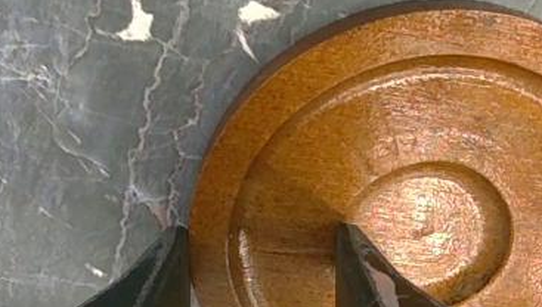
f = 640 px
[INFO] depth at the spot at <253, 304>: 15.2 cm
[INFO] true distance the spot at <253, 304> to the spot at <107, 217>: 4.1 cm
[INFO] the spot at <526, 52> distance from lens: 12.9 cm
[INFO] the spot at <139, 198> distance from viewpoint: 15.1 cm
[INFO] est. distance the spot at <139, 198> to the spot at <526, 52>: 9.1 cm
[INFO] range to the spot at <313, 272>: 15.1 cm
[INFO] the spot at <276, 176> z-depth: 14.1 cm
